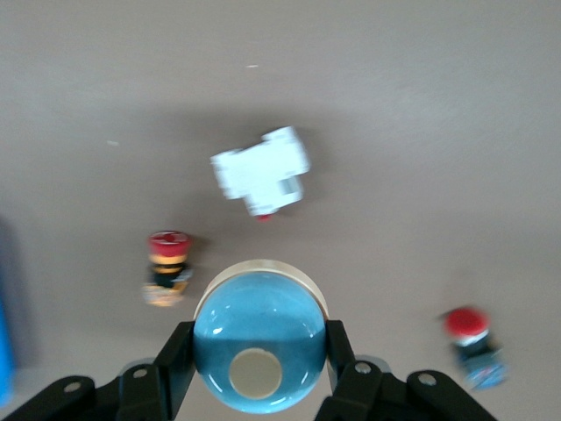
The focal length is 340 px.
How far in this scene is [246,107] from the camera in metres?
0.33

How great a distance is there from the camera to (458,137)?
312 millimetres

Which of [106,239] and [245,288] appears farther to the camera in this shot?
[106,239]

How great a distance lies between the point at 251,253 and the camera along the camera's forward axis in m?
0.37

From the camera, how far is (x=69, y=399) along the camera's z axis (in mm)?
98

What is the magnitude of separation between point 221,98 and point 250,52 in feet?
0.17

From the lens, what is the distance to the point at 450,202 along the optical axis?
0.33 m

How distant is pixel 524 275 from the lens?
1.106 feet

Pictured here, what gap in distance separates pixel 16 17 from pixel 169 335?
0.37m

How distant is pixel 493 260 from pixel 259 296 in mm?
301

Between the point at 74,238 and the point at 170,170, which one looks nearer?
the point at 170,170

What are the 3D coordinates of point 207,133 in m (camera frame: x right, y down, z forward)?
(-0.075, -0.078, 0.338)

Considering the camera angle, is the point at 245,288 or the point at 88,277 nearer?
the point at 245,288

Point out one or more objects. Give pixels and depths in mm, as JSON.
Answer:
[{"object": "red-capped push button", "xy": [167, 266], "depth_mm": 352}, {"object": "blue bell", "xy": [259, 338], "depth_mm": 125}, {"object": "small red-and-blue button", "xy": [472, 344], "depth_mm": 335}, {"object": "white breaker block", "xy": [261, 171], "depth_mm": 307}]

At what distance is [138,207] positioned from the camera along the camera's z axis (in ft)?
1.21

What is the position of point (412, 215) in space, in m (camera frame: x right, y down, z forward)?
(0.129, 0.003, 0.335)

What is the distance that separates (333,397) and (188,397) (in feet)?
1.34

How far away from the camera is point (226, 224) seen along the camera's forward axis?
36.2cm
